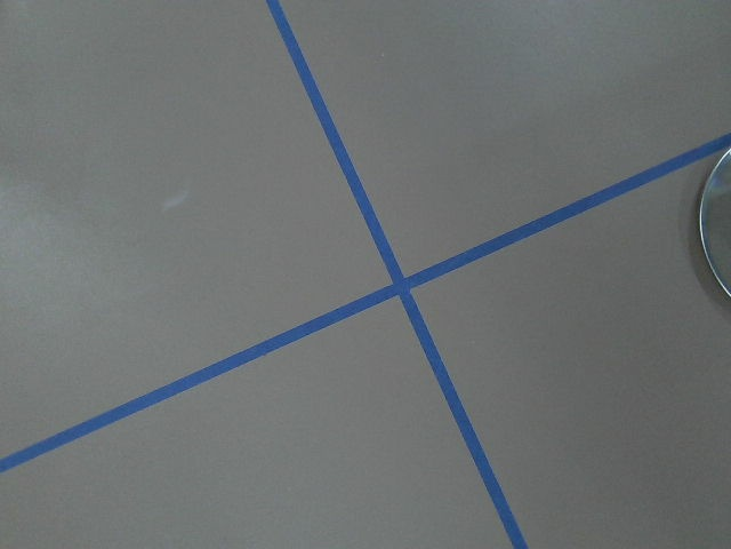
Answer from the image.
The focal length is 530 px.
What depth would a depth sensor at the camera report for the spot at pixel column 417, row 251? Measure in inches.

17.2 in.

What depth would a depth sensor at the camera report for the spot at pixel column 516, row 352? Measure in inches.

16.8 in.

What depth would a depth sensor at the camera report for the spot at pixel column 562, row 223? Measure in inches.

17.1 in.

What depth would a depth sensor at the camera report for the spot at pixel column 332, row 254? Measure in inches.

17.3 in.

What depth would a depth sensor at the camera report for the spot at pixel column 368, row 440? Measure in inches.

16.6 in.

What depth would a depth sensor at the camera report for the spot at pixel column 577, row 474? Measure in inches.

16.3 in.

